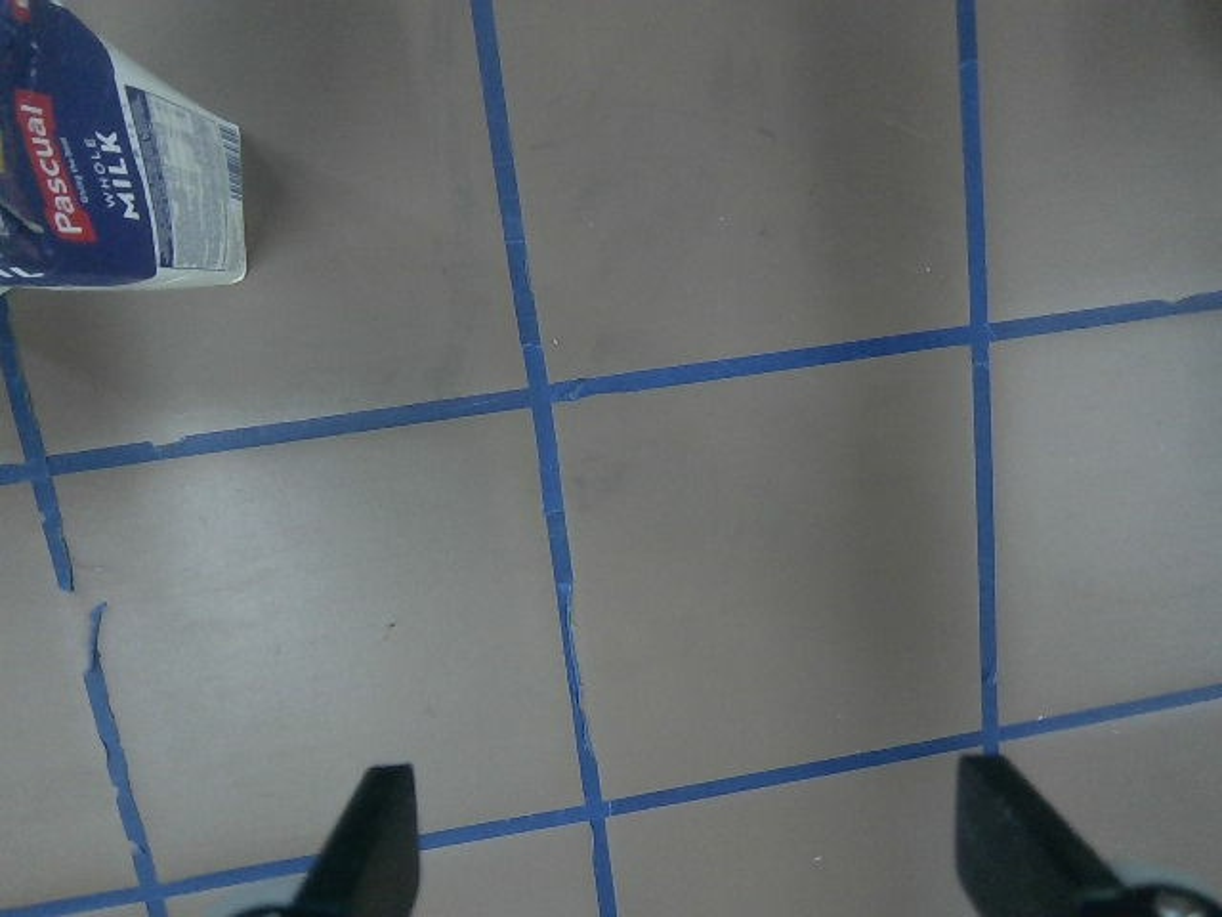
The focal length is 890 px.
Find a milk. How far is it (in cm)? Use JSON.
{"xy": [128, 186], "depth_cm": 29.9}
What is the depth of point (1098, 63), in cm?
45.4
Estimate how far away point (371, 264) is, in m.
0.429
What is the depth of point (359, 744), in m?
0.480
